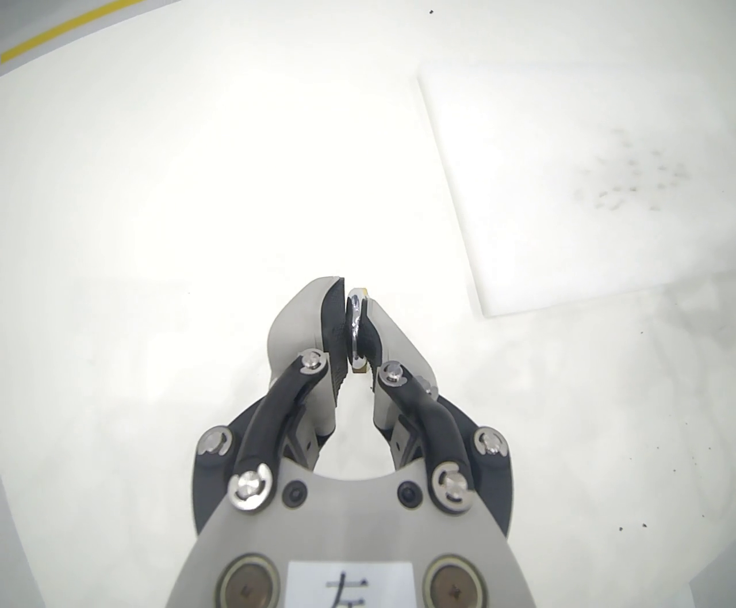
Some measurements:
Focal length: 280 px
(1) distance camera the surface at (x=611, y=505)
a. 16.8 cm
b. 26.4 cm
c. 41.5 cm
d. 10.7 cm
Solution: a. 16.8 cm
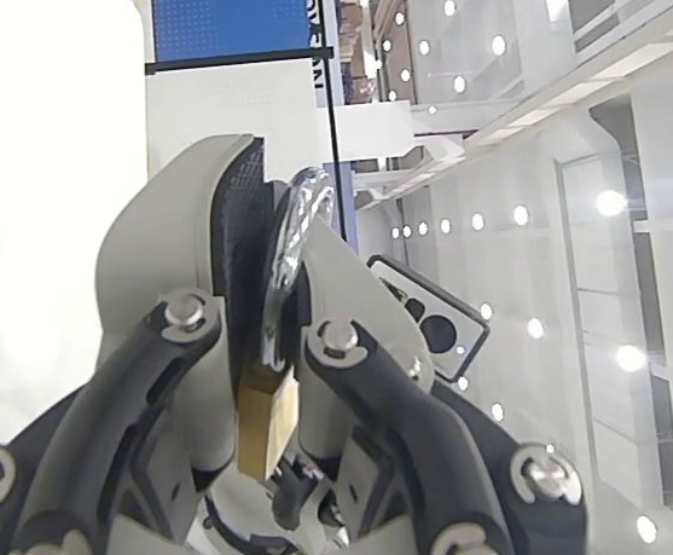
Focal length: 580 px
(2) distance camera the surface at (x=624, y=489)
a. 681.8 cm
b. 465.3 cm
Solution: a. 681.8 cm
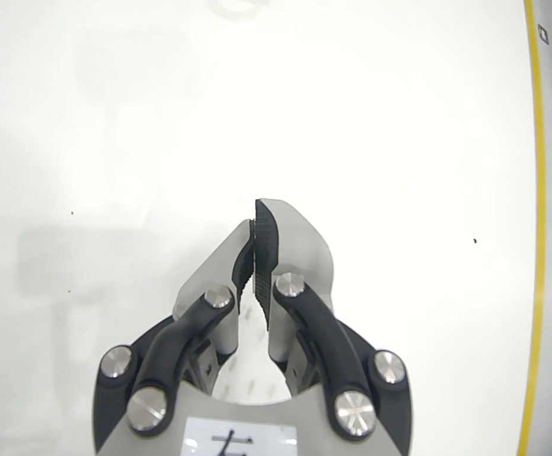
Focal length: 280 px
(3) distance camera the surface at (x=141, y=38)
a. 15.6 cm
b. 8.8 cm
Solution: a. 15.6 cm
